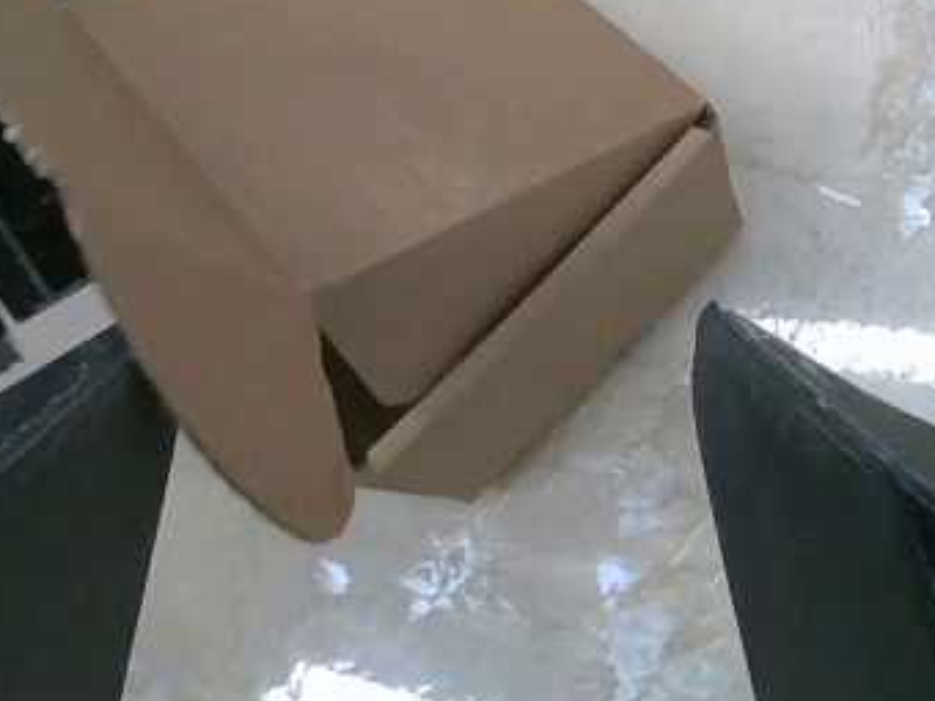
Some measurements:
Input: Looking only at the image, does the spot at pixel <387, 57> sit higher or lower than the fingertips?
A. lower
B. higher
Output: B
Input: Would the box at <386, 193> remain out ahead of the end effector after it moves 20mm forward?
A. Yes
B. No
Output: A
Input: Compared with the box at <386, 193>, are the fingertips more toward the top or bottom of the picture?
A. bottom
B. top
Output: A
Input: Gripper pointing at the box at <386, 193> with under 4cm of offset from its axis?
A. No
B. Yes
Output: B
